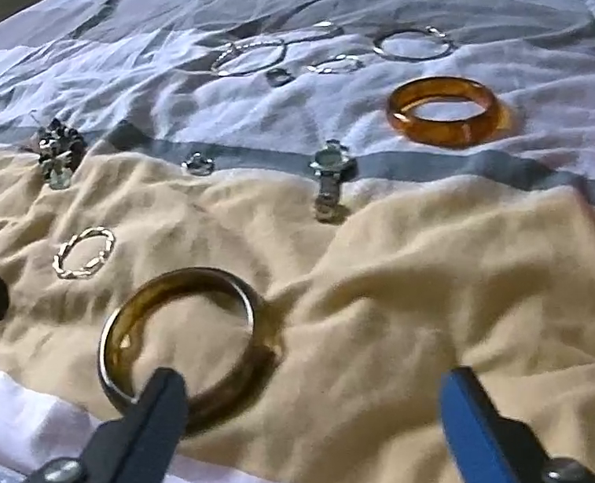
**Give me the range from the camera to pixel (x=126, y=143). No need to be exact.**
13 in

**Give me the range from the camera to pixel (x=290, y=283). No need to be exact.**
8 in

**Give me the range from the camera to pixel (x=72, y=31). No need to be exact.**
21 in

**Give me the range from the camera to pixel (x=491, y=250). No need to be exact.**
8 in

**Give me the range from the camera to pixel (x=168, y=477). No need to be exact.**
6 in

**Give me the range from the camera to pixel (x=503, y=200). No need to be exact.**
9 in

